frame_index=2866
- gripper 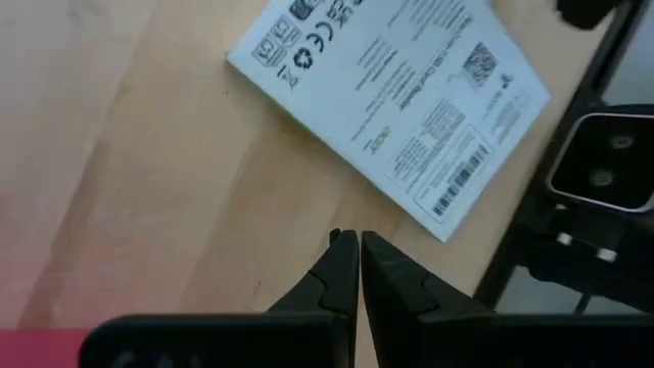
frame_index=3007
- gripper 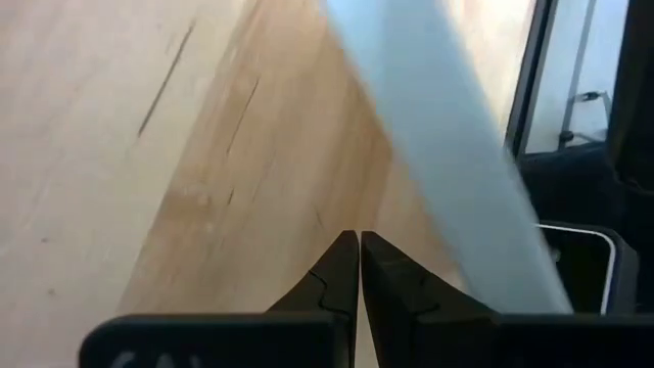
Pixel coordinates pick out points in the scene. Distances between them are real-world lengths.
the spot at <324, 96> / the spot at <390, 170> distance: 42 millimetres
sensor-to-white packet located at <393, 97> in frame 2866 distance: 124 millimetres
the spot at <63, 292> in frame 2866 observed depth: 115 millimetres
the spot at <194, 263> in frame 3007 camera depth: 100 millimetres
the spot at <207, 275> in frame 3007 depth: 102 millimetres
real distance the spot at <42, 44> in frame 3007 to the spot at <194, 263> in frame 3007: 69 millimetres
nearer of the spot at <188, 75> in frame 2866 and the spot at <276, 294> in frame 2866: the spot at <188, 75> in frame 2866
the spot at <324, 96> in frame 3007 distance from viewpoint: 123 millimetres
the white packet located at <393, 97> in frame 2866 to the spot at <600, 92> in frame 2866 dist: 132 millimetres
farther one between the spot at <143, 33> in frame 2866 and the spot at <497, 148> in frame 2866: the spot at <497, 148> in frame 2866
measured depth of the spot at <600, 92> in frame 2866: 175 millimetres
